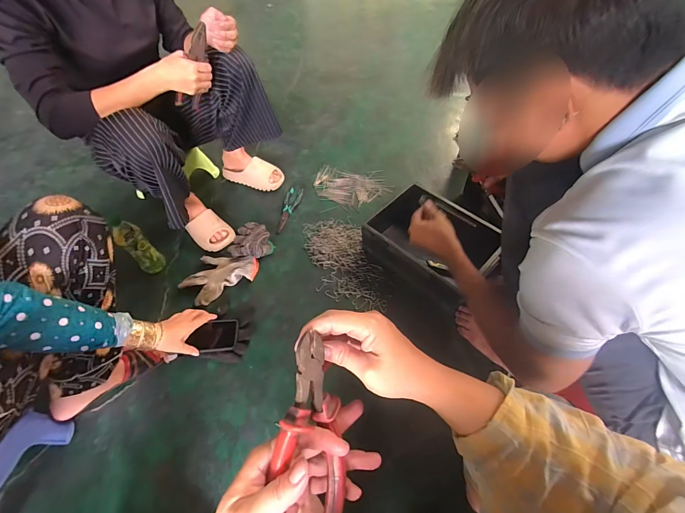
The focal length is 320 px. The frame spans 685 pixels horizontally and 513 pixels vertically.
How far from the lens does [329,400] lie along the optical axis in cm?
27.1

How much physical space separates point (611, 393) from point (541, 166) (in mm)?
343

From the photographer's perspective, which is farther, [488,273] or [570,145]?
[488,273]

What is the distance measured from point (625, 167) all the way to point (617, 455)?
25.6 centimetres

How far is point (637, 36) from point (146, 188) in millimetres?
884

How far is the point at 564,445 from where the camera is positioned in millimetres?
255

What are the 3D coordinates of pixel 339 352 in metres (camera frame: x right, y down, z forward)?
(-0.003, 0.086, 0.285)

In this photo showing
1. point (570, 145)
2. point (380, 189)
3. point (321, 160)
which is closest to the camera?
point (570, 145)

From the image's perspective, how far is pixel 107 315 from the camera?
0.620 m

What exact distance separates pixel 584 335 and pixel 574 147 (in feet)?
0.704

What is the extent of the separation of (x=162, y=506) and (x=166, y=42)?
111.8 cm

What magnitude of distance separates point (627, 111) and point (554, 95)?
0.286ft

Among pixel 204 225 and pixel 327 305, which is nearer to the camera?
pixel 327 305

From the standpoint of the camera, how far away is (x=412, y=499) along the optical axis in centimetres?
59.2

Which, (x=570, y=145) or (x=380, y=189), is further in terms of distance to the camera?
(x=380, y=189)

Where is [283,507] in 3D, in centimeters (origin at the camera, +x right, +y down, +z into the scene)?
(-4.1, 17.5, 22.0)

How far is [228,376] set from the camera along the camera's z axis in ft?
2.518

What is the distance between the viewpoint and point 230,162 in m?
1.118

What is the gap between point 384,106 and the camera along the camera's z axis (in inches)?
56.93

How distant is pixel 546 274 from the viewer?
1.170 ft

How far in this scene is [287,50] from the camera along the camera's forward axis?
181.4 centimetres

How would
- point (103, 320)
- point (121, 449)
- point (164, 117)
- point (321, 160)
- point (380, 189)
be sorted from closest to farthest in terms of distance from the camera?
1. point (103, 320)
2. point (121, 449)
3. point (164, 117)
4. point (380, 189)
5. point (321, 160)

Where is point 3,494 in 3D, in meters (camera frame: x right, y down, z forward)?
(-0.704, 0.494, 0.656)
